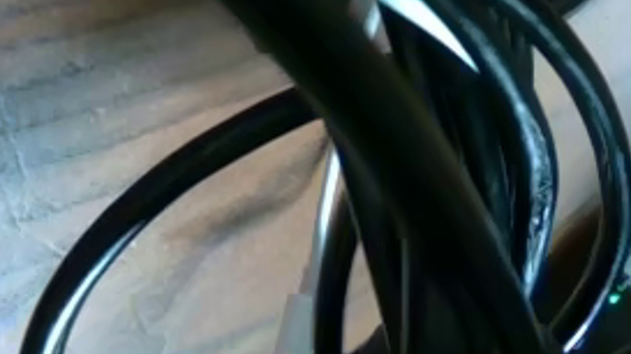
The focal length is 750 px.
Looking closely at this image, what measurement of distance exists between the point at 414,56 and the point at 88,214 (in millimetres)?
82

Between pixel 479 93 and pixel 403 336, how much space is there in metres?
0.028

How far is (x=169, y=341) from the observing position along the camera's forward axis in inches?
7.49

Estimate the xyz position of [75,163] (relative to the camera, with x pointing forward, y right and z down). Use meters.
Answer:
(0.135, -0.039, -0.003)

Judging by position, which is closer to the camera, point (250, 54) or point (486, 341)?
point (486, 341)

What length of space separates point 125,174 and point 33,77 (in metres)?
0.030

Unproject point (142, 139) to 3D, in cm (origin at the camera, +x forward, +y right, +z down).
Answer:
(14.2, -3.0, -0.7)

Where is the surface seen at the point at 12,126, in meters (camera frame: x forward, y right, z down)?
(0.122, -0.044, -0.008)

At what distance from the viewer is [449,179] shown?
0.063m

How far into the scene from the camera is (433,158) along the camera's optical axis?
2.45 inches

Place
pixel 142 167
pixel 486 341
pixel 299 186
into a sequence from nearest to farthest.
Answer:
pixel 486 341, pixel 142 167, pixel 299 186

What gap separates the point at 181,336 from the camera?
0.192 meters

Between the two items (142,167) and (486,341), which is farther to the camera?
(142,167)

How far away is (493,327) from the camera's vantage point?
0.225 ft

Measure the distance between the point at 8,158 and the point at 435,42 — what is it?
0.244 ft

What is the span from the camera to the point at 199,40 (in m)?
0.137

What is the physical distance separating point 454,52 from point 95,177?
0.080 meters

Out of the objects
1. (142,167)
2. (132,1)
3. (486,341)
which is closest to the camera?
(486,341)

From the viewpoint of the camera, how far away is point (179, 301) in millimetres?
183

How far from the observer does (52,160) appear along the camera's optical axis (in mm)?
132

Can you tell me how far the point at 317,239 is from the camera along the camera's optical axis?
19.6 centimetres
